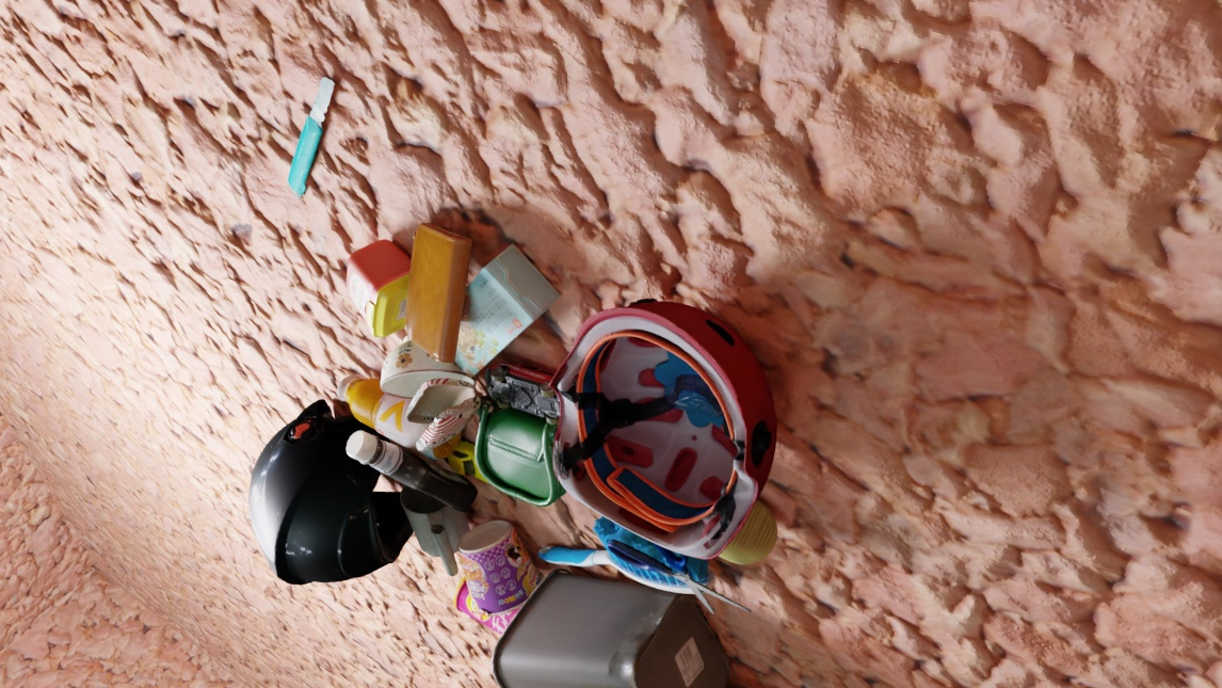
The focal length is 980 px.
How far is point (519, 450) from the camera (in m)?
1.122
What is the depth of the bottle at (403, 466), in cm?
127.4
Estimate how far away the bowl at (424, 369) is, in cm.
116.5
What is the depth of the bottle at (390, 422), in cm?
130.7
